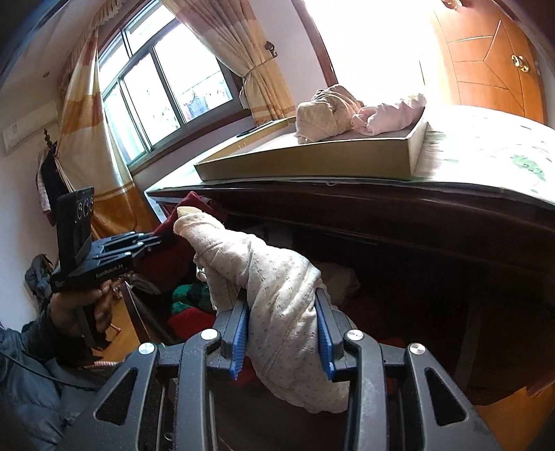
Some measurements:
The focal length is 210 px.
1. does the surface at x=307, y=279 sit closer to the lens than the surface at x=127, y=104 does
yes
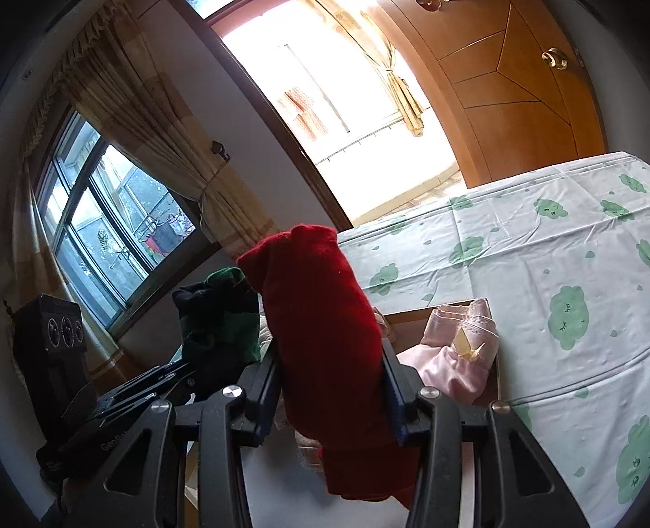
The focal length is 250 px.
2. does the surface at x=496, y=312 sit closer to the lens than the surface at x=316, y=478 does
no
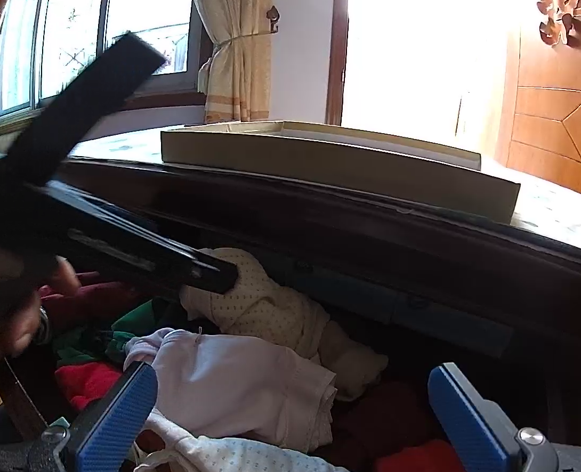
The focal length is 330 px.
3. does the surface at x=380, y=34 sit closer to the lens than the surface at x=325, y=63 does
no
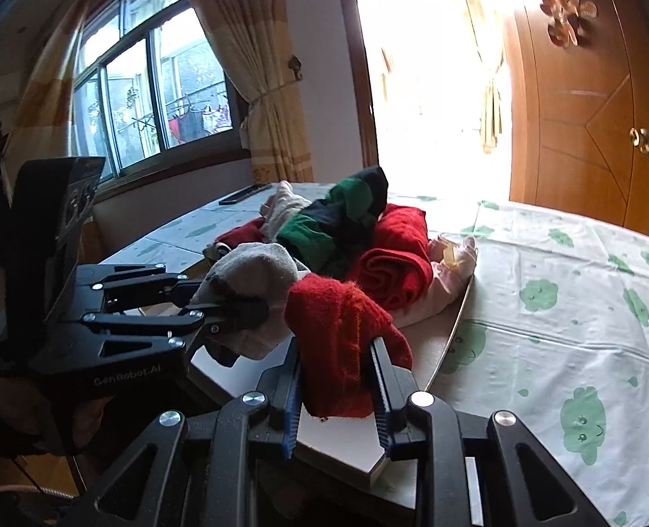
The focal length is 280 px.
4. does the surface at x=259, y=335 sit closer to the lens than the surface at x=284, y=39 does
yes
